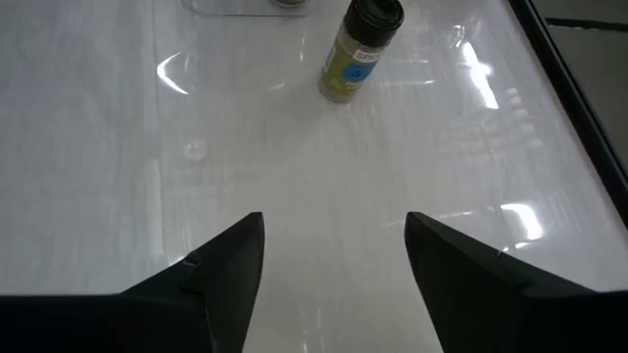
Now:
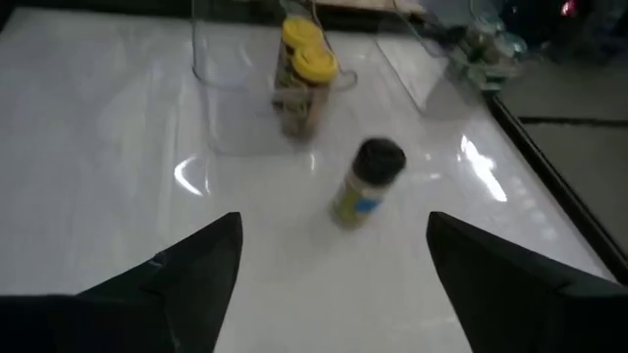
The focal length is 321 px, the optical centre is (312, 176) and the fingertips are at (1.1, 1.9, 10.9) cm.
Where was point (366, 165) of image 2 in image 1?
[358, 18]
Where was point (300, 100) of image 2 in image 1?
out of view
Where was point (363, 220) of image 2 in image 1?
[353, 91]
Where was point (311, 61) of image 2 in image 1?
out of view
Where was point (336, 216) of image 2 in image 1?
[323, 86]
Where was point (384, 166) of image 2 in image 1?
[378, 22]
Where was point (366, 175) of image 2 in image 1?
[358, 31]
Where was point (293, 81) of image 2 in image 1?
out of view
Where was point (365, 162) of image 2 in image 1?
[357, 13]
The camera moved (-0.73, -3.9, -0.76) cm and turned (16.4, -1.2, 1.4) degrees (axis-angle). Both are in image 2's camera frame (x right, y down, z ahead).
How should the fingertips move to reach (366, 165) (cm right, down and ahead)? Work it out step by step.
Same point in image 1: (358, 18)
Lens distortion: small
With the camera's turn undone = (358, 18) rotated by (-16.4, 1.2, -1.4) degrees = (358, 119)
Disparity in y = 119 - 165 = -46 px
Pixels from centre = 119 - 176 = -57 px
Depth = (focal length * move down - pixels from centre * move ahead) / disparity = (321 * (-3.9) - (-57) * (-0.76)) / (-46) = (-1251.9 - 43.32) / (-46) = -1295.22 / (-46) = 28.2 cm
Right of the camera = (x - centre x) * depth / focal length = (366 - 312) * 28.2 / 321 = 4.7 cm
Down from the camera = (y - centre y) * depth / focal length = (165 - 176) * 28.2 / 321 = -1.0 cm
From the fingertips = (right, down, depth) - fingertips = (4.7, -1.0, 28.2) - (1.1, 1.9, 10.9) = (3.6, -2.9, 17.3) cm
Between the fingers? no
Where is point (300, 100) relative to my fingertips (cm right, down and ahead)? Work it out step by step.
Same point in image 1: out of view, so can't triangulate
Depth by eye: about 35.0 cm
Right of the camera = (x - centre x) * depth / focal length = (300 - 312) * 35.0 / 321 = -1.3 cm
Down from the camera = (y - centre y) * depth / focal length = (100 - 176) * 35.0 / 321 = -8.3 cm
From the fingertips = (right, down, depth) - fingertips = (-1.3, -8.3, 35.0) - (1.1, 1.9, 10.9) = (-2.4, -10.2, 24.1) cm
Between the fingers? no
